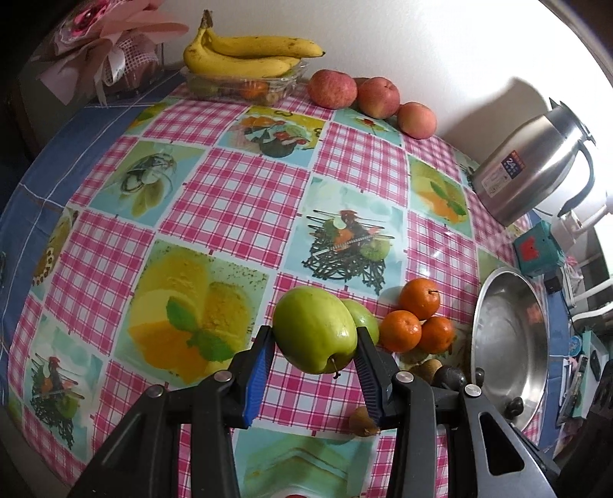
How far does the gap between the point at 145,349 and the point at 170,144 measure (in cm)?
24.1

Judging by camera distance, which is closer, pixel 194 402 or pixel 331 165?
pixel 194 402

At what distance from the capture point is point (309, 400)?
16.8cm

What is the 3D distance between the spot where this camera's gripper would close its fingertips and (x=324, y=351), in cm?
3.5

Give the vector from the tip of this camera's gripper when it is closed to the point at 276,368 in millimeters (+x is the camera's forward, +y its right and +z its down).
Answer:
(42, -27, 43)

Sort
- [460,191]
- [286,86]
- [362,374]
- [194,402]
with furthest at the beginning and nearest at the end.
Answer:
[460,191] → [286,86] → [362,374] → [194,402]

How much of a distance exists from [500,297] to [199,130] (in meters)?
0.469

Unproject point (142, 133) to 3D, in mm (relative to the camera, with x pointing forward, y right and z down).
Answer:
(226, -236, -191)

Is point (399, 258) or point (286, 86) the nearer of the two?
point (399, 258)

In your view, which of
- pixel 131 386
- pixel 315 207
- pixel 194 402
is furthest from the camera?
pixel 315 207

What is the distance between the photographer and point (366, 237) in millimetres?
237

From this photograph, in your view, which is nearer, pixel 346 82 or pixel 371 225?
pixel 371 225

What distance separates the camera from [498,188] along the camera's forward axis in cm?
29.0

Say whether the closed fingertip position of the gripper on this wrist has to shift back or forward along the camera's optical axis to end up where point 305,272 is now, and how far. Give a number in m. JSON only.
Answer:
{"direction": "forward", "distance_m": 0.078}

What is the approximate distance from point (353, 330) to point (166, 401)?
0.278 feet

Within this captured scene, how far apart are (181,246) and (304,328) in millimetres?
154

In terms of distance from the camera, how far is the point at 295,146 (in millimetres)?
262

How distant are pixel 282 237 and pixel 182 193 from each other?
0.118m

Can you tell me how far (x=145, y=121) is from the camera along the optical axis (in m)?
0.235

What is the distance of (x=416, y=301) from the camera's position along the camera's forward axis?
0.627 feet

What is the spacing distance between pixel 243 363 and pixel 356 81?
1.482 ft

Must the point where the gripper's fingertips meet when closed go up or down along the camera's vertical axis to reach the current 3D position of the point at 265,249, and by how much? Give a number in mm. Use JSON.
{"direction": "up", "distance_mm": 53}

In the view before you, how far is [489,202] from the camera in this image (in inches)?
12.53

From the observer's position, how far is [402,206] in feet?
0.874

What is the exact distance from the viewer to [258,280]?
0.196 metres

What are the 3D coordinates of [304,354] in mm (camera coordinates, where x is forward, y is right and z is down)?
(97, -3, 36)

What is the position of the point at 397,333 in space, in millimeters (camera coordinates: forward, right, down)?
(177, 70, 52)
